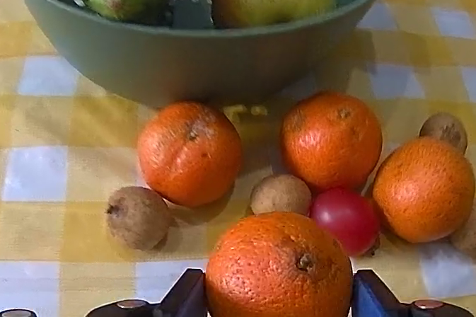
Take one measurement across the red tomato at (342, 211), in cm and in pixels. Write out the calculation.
Actual size ≈ 3.1 cm
Edge pixels: (323, 192), (375, 244)
Size in the image = √((375 − 323)² + (244 − 192)²) = 74 px
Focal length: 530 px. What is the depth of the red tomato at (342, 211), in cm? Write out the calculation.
Depth = focal length × actual size ÷ size in the image = 530 × 3.1 ÷ 74 = 22.2 cm
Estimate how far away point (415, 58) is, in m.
0.302
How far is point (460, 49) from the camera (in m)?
0.316
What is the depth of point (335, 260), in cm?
13.6
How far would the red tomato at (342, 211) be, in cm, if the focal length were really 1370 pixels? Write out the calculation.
Depth = focal length × actual size ÷ size in the image = 1370 × 3.1 ÷ 74 = 57.4 cm
